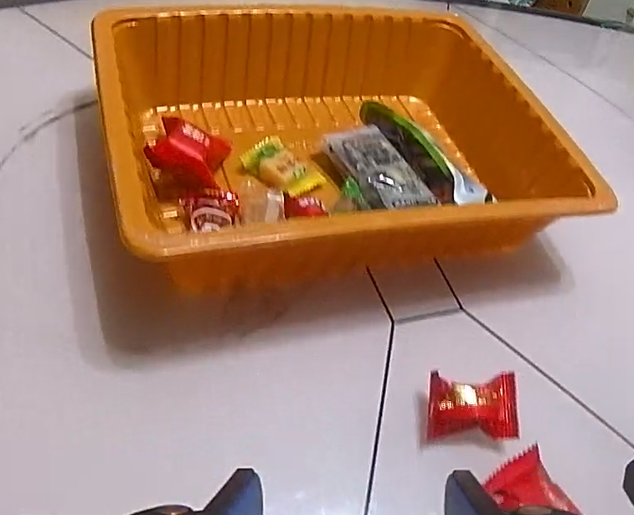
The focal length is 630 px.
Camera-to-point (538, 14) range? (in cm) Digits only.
69.7
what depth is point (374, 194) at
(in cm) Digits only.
36.1
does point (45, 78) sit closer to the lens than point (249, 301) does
No.
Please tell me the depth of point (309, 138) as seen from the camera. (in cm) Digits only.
41.8
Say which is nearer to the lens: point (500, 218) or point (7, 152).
point (500, 218)
